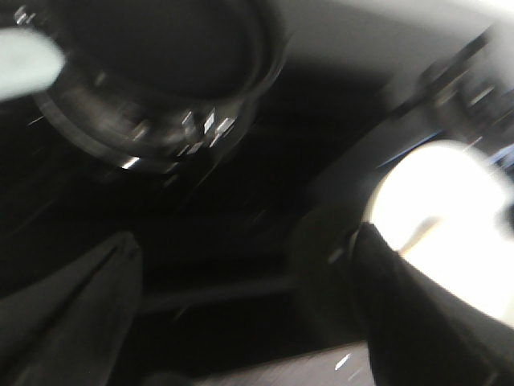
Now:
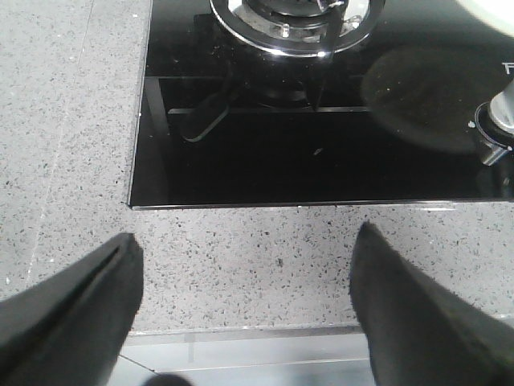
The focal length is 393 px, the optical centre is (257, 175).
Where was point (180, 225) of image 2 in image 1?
out of view
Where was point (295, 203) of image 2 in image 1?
out of view
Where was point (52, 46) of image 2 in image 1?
out of view
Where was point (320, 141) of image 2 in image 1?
[178, 301]
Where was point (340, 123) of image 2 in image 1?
[203, 272]
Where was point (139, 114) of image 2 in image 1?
out of view
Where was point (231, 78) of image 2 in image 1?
[63, 205]
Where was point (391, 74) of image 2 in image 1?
[259, 199]
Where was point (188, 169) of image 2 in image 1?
out of view
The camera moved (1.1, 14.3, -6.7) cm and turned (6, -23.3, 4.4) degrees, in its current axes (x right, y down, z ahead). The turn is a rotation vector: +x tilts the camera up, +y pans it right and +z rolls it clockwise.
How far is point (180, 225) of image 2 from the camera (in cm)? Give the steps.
In image 1: out of view, so can't triangulate
Depth by eye ≈ 28.5 cm
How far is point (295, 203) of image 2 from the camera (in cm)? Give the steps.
In image 1: out of view, so can't triangulate
Depth by eye ≈ 29.7 cm
